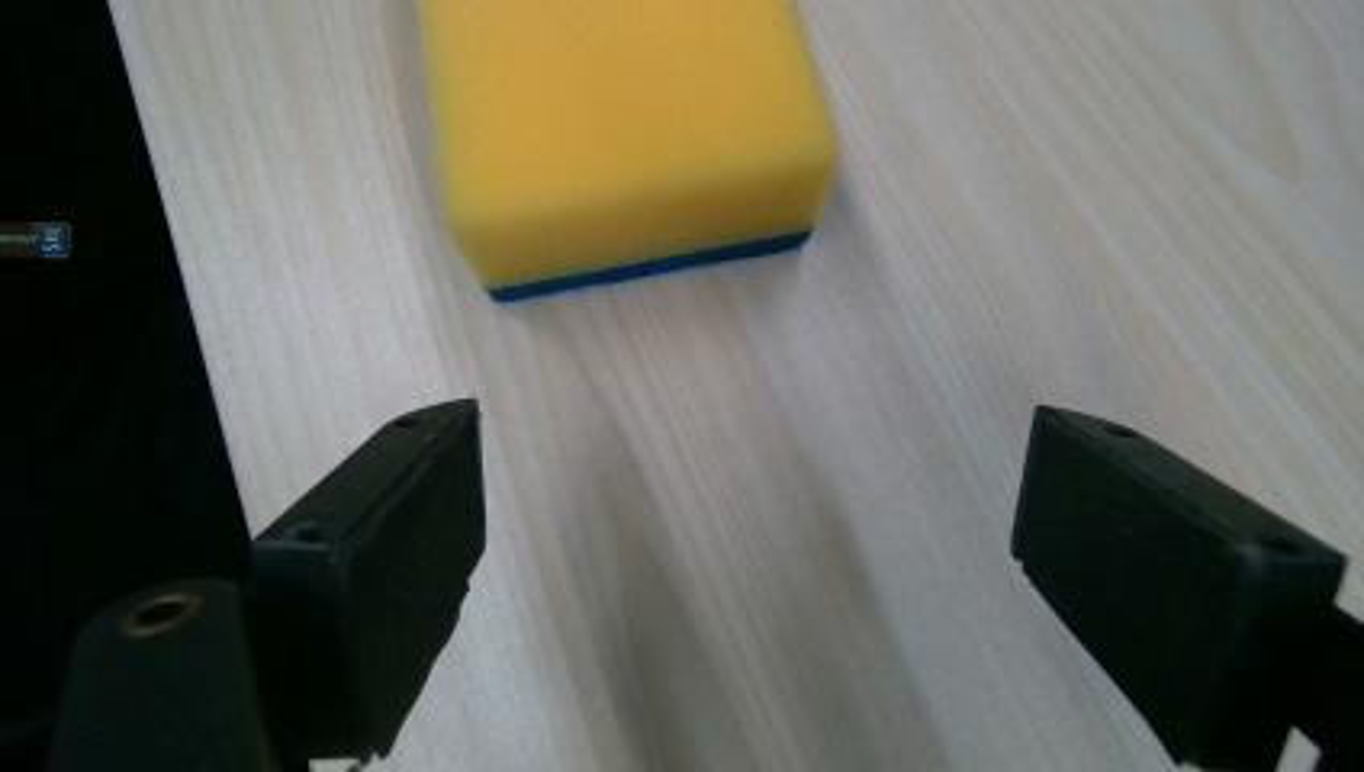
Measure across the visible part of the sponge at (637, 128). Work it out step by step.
Actual span ≈ 6.9 cm
Endpoints: (434, 154), (824, 105)
Span in the image = √((824 - 434)² + (154 - 105)²) = 393 px
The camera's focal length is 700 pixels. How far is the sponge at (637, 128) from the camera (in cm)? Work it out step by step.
Depth = focal length · actual span / span in the image = 700 · 6.9 / 393 = 12.3 cm
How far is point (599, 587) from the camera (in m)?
0.135
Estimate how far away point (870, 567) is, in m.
0.136
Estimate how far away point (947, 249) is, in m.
0.153
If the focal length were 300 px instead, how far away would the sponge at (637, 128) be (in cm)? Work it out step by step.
Depth = focal length · actual span / span in the image = 300 · 6.9 / 393 = 5.3 cm
